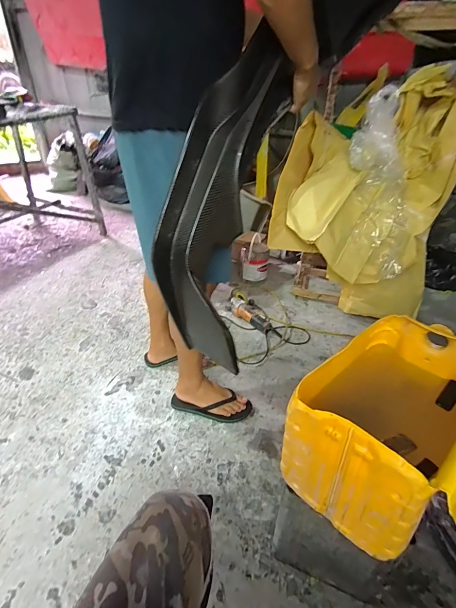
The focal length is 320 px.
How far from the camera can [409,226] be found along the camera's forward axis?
127.1 centimetres

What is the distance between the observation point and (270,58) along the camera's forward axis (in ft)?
2.21

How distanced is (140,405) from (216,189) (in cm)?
82.0

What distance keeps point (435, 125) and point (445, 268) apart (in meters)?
0.92

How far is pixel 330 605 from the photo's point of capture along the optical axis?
0.70 m

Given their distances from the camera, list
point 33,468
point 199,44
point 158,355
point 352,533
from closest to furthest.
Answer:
1. point 352,533
2. point 199,44
3. point 33,468
4. point 158,355

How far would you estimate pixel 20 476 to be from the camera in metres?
0.93

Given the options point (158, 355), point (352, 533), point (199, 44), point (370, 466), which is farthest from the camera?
point (158, 355)

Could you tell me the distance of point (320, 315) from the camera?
5.484ft

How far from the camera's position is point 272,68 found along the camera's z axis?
0.68m

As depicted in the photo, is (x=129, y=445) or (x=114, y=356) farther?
(x=114, y=356)

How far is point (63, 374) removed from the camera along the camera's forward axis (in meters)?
1.28

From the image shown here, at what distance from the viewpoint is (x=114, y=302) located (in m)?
1.72

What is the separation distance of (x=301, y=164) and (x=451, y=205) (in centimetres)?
144.0

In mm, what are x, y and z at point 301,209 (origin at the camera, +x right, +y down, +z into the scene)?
(303, -388, 1327)

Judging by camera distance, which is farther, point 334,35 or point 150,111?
point 334,35

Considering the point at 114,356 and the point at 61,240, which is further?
the point at 61,240

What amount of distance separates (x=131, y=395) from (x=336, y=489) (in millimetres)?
851

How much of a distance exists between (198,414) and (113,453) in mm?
294

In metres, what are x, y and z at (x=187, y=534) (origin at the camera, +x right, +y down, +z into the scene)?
(-0.054, 0.306, 0.426)

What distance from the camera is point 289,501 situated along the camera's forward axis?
0.65m

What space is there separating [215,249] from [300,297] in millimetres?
1163

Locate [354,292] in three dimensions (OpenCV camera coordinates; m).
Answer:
(0.615, -0.053, 1.572)
